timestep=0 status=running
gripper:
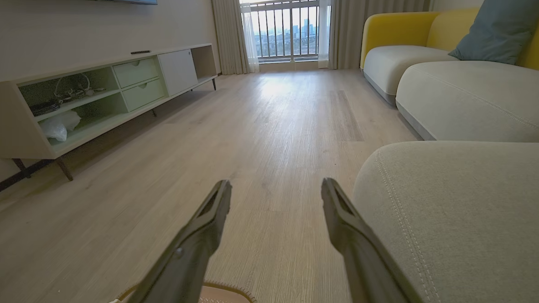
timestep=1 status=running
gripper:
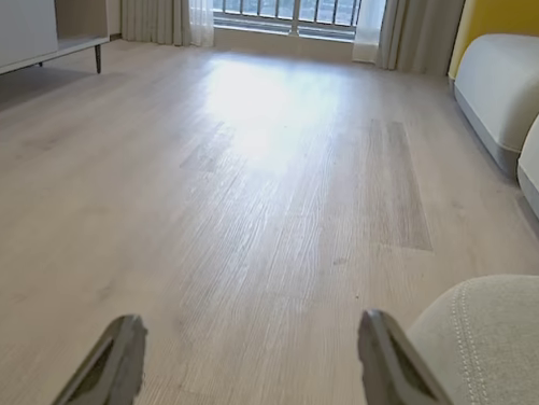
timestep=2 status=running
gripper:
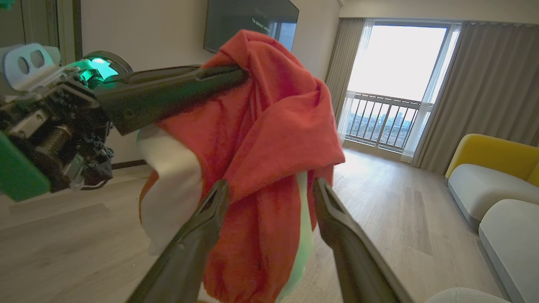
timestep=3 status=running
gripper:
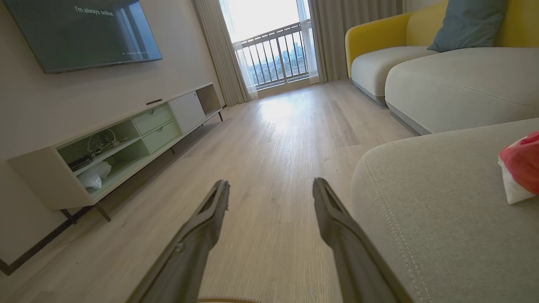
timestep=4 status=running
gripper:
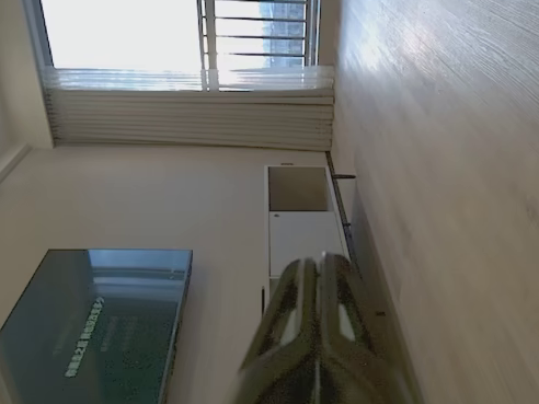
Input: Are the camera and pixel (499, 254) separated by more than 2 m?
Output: Nope
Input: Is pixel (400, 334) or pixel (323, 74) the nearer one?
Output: Pixel (400, 334)
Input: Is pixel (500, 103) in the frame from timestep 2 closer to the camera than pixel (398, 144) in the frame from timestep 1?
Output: Nope
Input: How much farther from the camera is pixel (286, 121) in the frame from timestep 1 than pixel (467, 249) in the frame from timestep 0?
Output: 1.89 m
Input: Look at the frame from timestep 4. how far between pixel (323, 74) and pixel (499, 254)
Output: 2.81 m
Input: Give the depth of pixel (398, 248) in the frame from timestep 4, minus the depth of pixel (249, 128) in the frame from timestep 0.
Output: 0.47 m
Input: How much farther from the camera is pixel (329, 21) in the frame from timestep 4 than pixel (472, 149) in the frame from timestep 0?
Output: 3.21 m
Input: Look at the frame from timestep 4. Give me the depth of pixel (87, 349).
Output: 2.16 m
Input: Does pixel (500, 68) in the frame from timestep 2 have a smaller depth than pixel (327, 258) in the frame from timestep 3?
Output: Nope
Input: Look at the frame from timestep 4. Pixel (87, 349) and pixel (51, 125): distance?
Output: 2.20 m
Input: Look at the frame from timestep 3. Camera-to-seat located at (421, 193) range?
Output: 0.30 m
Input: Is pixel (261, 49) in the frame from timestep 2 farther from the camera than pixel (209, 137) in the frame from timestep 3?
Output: Nope
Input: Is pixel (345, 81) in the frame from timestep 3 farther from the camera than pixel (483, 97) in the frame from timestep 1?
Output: Yep
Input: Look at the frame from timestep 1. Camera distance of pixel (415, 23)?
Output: 3.41 m
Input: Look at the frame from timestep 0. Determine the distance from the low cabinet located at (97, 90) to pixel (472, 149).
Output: 1.73 m
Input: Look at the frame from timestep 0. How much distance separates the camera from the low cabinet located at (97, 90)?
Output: 1.35 m
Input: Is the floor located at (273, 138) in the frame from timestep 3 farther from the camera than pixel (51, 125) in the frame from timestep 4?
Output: Nope
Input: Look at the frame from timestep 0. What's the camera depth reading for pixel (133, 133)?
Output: 1.68 m
